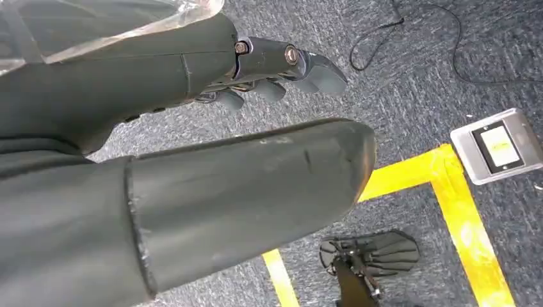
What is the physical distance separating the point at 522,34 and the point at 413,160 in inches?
11.33

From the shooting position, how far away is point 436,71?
1.789 feet

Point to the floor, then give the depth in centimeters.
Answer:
[422, 109], 56.4 centimeters

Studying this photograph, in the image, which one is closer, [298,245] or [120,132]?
[298,245]

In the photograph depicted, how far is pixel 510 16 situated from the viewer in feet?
1.594

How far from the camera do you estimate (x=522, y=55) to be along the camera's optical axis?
0.485 metres

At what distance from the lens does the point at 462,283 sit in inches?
22.48

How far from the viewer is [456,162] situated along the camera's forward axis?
54.9cm

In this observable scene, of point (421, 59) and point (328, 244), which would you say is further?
point (328, 244)

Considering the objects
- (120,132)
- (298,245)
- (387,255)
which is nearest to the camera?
(387,255)

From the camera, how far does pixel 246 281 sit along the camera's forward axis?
857mm

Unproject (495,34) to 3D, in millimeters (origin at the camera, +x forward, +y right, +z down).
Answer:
(497, 402, -221)

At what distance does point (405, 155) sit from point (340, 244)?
0.264 meters

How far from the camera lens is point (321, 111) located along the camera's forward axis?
0.667m

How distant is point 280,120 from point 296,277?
1.448ft

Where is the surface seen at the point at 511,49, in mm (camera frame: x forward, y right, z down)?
(490, 425, -191)

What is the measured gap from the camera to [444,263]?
1.906 ft
